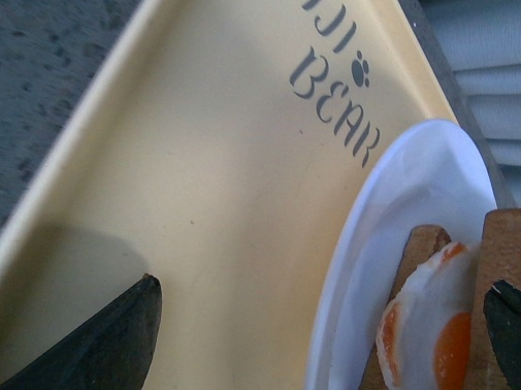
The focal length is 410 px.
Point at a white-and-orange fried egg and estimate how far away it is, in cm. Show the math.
Pixel: (423, 332)
Edge pixels: (376, 335), (468, 346)
Size in pixels = sqrt((468 - 376)^2 + (346 - 335)^2) = 93 px
True size ≈ 3.5 cm
Distance from the camera = focal length * true size / size in pixels = 410 * 3.5 / 93 = 15.4 cm
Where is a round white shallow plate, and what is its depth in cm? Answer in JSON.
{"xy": [430, 179], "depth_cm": 18.7}
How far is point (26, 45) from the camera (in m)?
0.089
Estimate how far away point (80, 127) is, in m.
0.093
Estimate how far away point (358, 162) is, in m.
0.184
